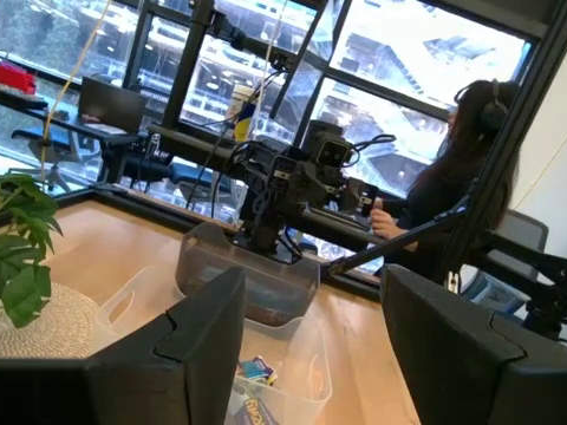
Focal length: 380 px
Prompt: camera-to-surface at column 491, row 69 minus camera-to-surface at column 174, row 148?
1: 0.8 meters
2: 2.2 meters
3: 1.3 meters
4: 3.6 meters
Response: 2

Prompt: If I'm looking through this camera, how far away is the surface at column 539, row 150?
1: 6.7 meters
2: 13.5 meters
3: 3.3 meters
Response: 3

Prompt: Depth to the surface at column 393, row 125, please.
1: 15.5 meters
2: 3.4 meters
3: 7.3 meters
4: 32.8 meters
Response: 2

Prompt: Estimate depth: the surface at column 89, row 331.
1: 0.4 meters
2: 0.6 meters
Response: 1

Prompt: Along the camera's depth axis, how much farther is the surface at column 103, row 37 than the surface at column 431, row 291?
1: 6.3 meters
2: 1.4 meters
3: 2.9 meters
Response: 3

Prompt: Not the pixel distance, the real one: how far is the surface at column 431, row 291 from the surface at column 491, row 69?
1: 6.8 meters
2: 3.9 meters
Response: 2

